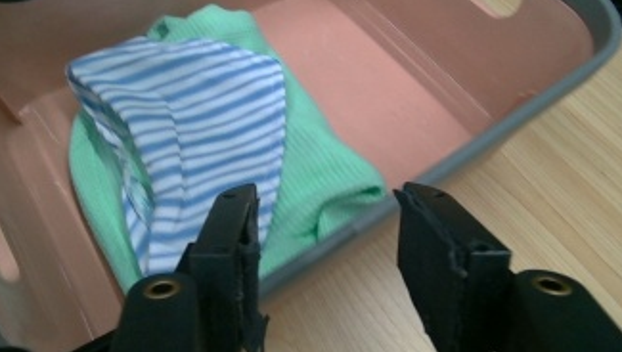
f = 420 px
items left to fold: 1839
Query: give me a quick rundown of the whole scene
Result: A pinkish-brown bin with a grey rim sits on a light wood-grain surface. Inside it are a green ribbed cloth and a blue-and-white striped one. Two black gripper fingers reach in from the bottom of the view.
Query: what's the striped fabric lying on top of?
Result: The striped fabric is lying on a green ribbed cloth.
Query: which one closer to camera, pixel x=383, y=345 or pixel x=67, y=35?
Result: Pixel x=383, y=345
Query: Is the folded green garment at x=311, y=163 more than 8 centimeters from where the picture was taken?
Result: Yes
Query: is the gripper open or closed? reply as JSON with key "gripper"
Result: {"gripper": "open"}
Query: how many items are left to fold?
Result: 1839 items
